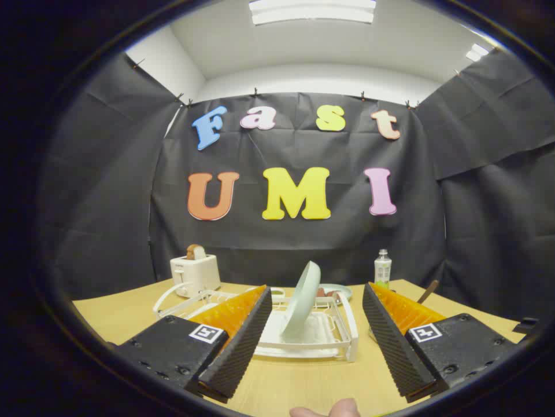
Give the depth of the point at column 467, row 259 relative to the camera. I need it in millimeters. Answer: 540 mm
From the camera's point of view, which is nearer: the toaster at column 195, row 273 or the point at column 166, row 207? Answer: The toaster at column 195, row 273
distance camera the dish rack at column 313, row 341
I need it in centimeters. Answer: 30.3 cm
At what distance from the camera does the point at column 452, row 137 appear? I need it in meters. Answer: 0.663 m
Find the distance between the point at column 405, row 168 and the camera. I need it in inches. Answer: 36.1 in
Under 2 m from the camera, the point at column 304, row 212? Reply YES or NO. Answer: YES
